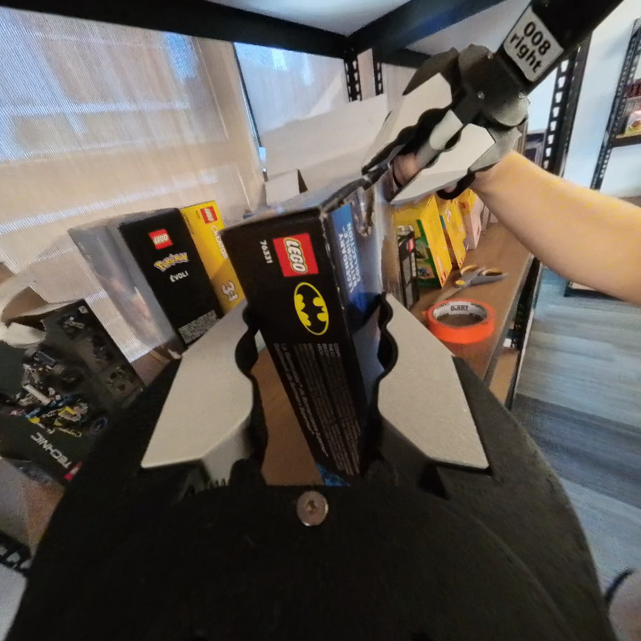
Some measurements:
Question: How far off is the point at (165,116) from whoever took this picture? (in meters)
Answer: around 0.570 meters

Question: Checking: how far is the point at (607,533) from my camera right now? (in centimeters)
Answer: around 105.1 centimeters

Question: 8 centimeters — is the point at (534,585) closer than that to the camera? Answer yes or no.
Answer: yes

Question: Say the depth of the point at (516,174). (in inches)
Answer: around 12.0 inches

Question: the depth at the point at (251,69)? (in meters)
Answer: around 0.711 meters

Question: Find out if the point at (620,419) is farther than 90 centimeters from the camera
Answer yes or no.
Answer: yes

